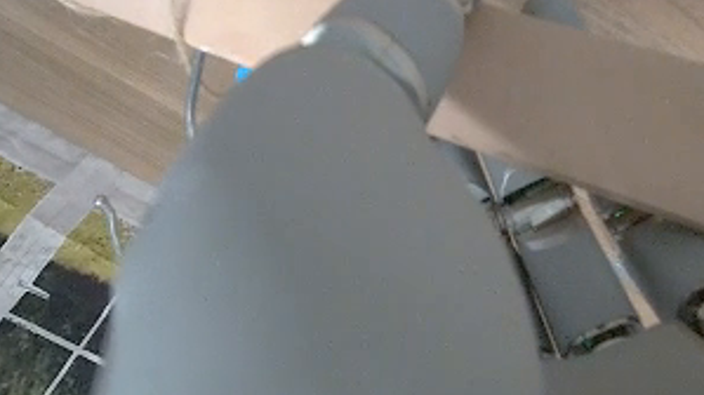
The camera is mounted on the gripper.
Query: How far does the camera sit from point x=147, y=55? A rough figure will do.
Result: 423 millimeters
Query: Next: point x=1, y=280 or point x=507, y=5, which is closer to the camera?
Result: point x=507, y=5
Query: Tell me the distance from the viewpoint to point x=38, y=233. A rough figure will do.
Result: 567 millimeters
